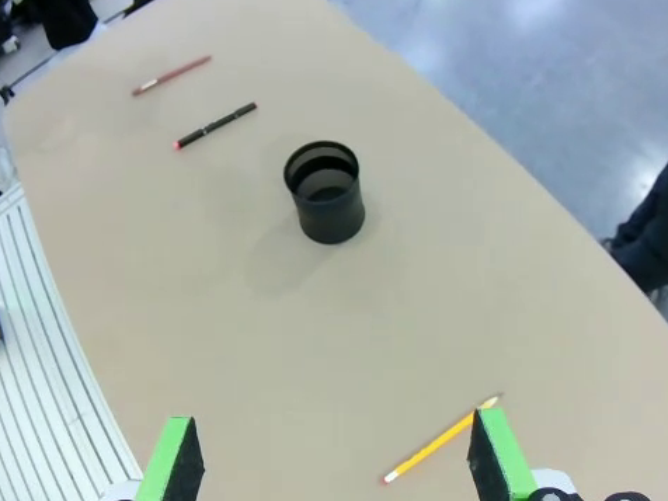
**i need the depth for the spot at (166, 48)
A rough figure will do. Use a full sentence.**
The spot at (166, 48) has a depth from the camera of 82 centimetres.

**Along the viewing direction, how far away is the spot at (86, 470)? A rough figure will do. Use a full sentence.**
In camera coordinates, the spot at (86, 470) has a depth of 65 centimetres.

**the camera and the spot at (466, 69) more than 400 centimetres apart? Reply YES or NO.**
NO

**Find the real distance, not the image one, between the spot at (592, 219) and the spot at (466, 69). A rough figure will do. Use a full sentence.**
The real-world distance between the spot at (592, 219) and the spot at (466, 69) is approximately 79 centimetres.

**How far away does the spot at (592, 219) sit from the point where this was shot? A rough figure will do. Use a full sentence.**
In camera coordinates, the spot at (592, 219) has a depth of 161 centimetres.

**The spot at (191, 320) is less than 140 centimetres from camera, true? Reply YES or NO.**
YES

